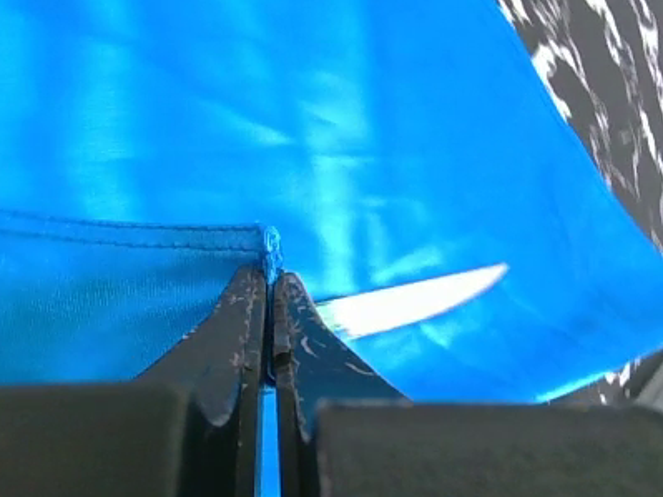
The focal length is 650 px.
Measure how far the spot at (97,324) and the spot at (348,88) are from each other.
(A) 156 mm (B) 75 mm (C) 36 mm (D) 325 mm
(A) 156 mm
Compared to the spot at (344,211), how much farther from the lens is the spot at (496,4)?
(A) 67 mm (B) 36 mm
(A) 67 mm
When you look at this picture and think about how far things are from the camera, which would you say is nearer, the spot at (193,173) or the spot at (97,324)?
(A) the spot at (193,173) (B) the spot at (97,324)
(B) the spot at (97,324)
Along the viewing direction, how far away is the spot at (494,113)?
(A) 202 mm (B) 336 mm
(B) 336 mm
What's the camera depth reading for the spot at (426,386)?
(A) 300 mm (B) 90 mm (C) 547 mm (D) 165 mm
(A) 300 mm
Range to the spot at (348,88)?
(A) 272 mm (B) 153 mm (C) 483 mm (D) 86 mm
(A) 272 mm
